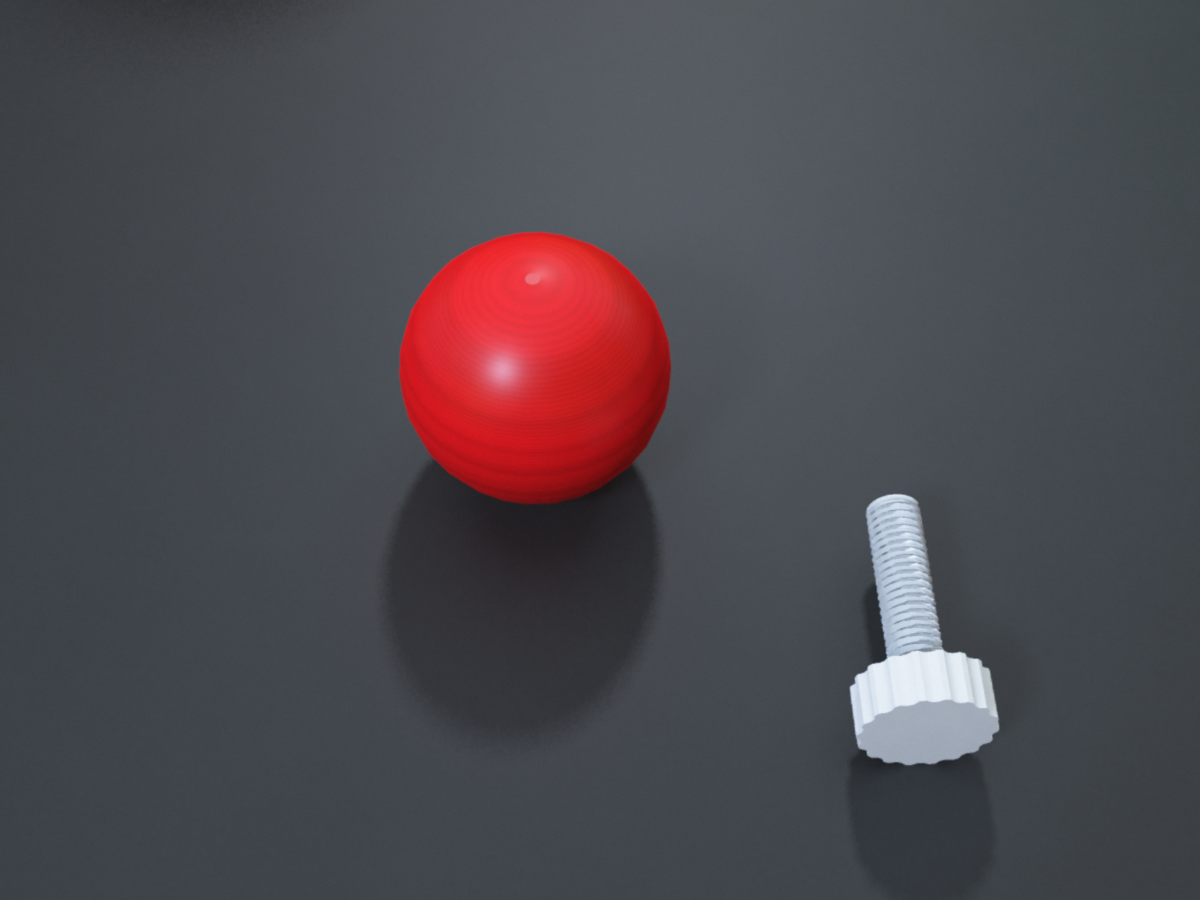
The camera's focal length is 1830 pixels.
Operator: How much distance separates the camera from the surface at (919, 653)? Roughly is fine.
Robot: 24 centimetres
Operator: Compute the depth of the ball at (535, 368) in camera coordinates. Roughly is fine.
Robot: 25 centimetres
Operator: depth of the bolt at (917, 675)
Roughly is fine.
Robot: 24 centimetres
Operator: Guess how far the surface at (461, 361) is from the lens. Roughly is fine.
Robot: 25 centimetres
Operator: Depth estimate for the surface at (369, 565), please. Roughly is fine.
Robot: 27 centimetres
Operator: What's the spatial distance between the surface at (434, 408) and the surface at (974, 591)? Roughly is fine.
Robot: 8 centimetres
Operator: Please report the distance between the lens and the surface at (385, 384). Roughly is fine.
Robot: 29 centimetres
